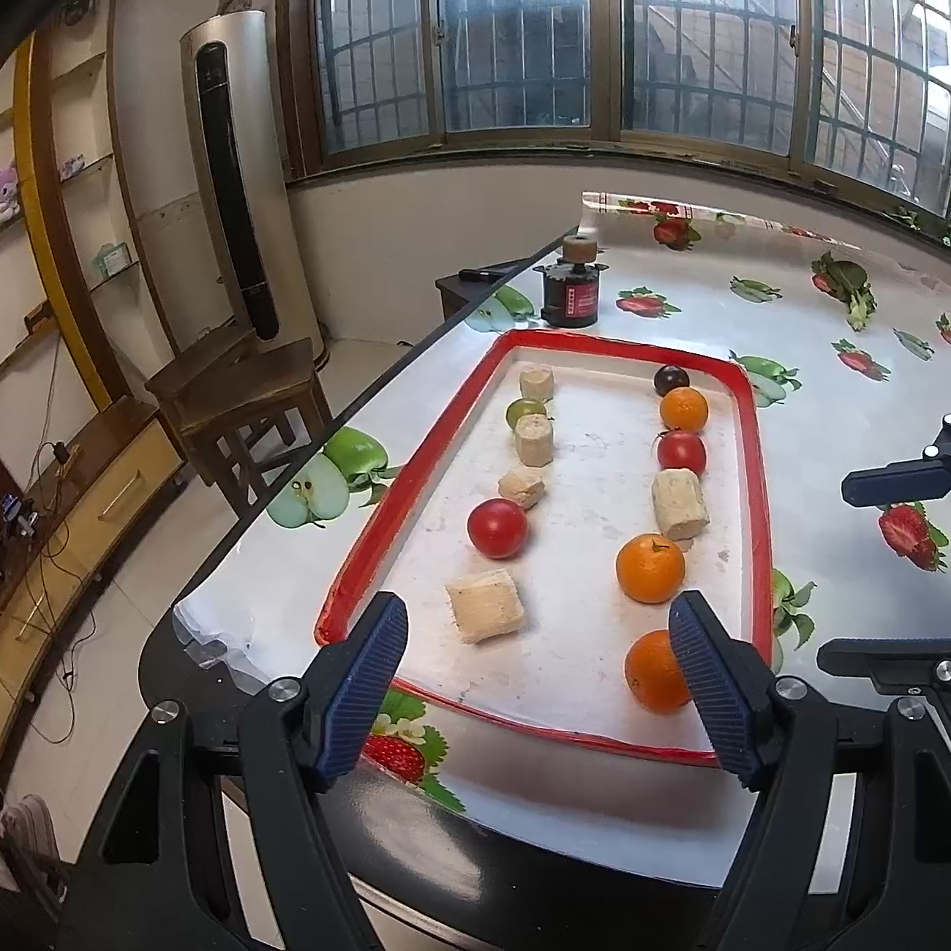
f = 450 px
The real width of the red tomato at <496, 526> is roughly 3 centimetres.
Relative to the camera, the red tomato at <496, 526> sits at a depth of 23 centimetres.
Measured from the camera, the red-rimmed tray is 20 centimetres away.
